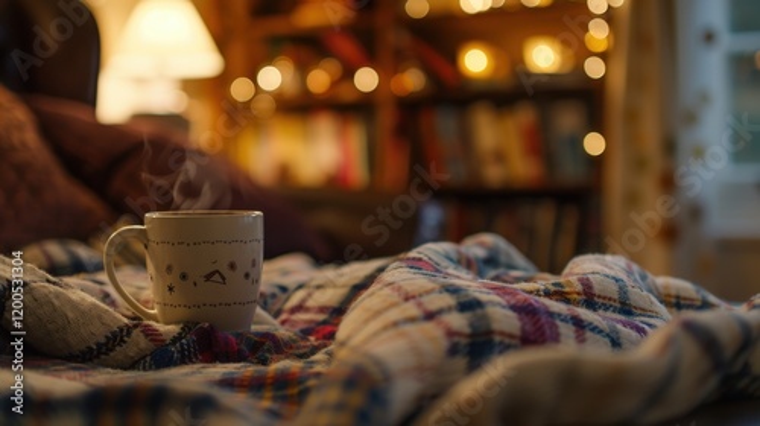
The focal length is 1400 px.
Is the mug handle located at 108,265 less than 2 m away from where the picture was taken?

Yes.

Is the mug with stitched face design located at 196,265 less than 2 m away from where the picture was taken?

Yes.

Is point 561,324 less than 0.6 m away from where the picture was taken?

No.

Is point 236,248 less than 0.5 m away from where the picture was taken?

No.

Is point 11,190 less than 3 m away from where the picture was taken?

Yes.

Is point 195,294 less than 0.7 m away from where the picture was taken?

No.

